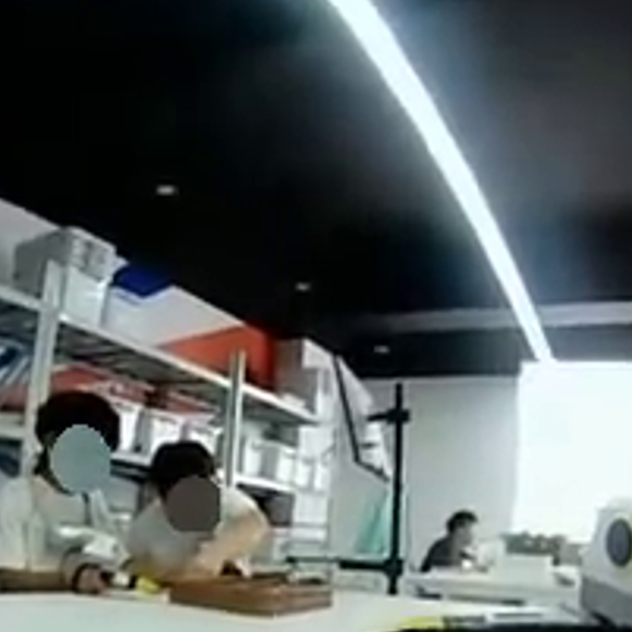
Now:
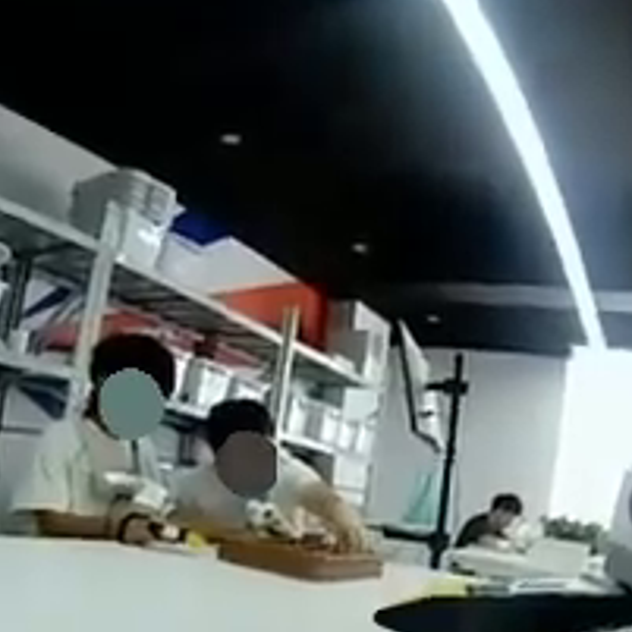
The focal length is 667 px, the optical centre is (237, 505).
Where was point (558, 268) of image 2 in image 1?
[497, 289]
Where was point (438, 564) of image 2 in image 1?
[396, 590]
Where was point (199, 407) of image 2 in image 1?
[147, 455]
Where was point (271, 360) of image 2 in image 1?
[222, 404]
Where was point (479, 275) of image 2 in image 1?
[420, 303]
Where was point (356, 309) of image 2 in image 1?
[304, 347]
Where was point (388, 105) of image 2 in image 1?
[316, 144]
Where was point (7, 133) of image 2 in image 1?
out of view
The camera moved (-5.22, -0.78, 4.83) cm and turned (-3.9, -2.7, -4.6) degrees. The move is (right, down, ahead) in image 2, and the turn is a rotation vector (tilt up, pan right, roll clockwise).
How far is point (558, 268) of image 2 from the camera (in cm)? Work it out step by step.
In image 1: (497, 289)
Lens distortion: too large to triangulate
Estimated depth ≈ 425.7 cm
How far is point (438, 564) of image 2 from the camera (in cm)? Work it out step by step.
In image 1: (396, 590)
Lens distortion: too large to triangulate
Estimated depth ≈ 221.8 cm
